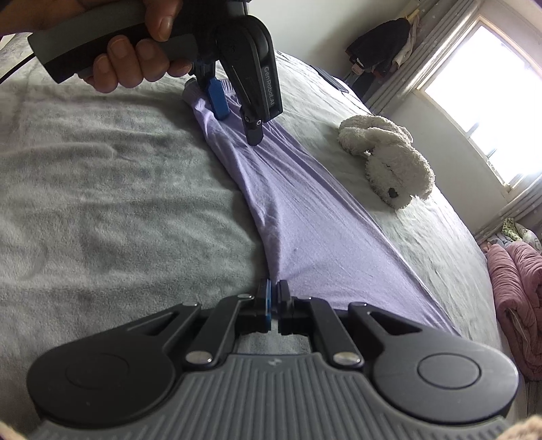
1. What's the depth of the long lilac cotton garment at x=305, y=219 in this frame?
around 22.8 cm
2. What's the z-distance of the surface at x=64, y=270 from the camera?
around 9.4 cm
3. What's the as-the-crow-flies distance from the surface at x=107, y=43 to the long lilac cotton garment at x=305, y=219?
around 21.3 cm
4. How far is the surface at x=385, y=297 from the surface at x=133, y=149?
around 26.3 cm
